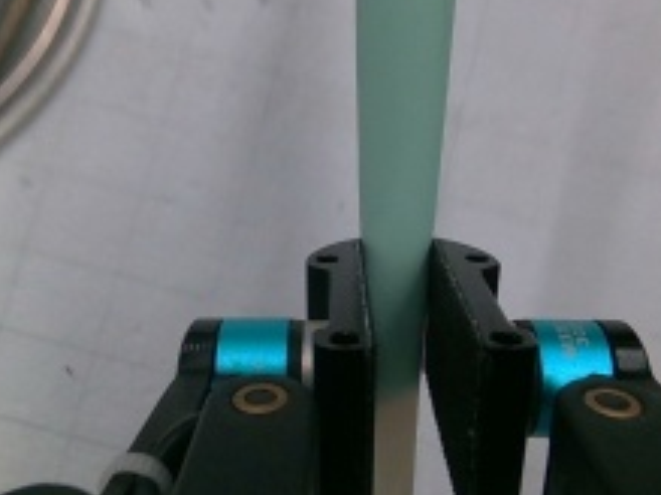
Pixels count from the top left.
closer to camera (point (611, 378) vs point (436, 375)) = point (611, 378)
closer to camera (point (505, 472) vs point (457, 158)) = point (505, 472)
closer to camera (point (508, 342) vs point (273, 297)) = point (508, 342)
